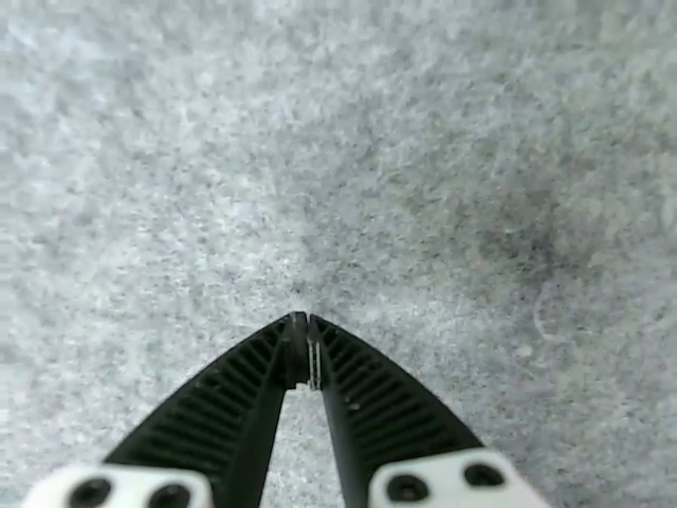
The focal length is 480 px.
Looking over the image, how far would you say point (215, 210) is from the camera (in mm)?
121

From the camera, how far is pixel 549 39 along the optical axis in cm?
10.3

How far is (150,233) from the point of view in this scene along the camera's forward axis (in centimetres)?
12.3

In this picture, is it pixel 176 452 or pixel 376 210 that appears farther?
pixel 376 210

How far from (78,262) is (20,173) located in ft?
0.084

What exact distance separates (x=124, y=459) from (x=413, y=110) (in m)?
0.091

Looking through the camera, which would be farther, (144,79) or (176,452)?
(144,79)

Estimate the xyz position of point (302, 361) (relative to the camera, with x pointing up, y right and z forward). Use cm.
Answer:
(-2.7, -0.6, 11.6)

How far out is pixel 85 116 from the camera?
0.367 ft

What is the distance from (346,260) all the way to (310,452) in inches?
2.62

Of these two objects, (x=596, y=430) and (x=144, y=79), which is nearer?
(x=144, y=79)

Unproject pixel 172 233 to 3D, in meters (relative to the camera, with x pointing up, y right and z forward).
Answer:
(0.004, -0.039, 0.123)

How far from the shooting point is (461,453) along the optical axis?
8.0 centimetres

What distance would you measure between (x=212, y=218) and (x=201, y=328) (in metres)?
0.032

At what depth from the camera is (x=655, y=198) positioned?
0.118 m

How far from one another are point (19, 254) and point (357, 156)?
0.090 meters

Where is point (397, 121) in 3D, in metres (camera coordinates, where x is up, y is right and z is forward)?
(0.030, 0.017, 0.113)

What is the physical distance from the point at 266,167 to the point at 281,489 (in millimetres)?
106

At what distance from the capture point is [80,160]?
0.380 ft

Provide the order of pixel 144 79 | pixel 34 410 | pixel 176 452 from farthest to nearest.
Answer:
1. pixel 34 410
2. pixel 144 79
3. pixel 176 452

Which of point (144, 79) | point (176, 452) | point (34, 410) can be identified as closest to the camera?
point (176, 452)

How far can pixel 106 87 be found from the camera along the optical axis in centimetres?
10.9

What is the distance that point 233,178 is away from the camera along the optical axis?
11.8cm
